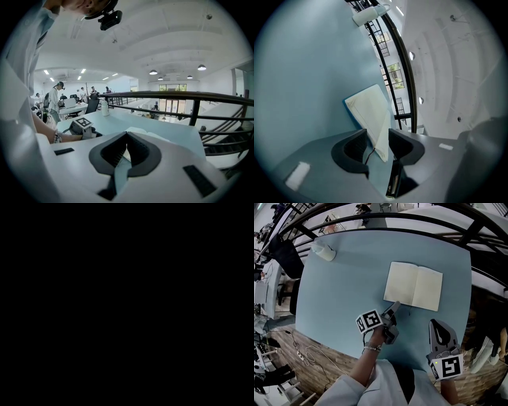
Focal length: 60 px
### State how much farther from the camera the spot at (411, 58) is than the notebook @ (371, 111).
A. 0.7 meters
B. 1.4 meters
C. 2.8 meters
C.

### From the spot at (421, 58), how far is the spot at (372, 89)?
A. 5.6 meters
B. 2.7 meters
A.

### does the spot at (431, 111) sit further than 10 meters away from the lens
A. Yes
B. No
B.

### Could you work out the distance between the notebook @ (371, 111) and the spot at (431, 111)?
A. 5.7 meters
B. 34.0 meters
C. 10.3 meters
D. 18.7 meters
A.

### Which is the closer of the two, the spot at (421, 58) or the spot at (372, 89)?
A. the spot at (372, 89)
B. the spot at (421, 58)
A.

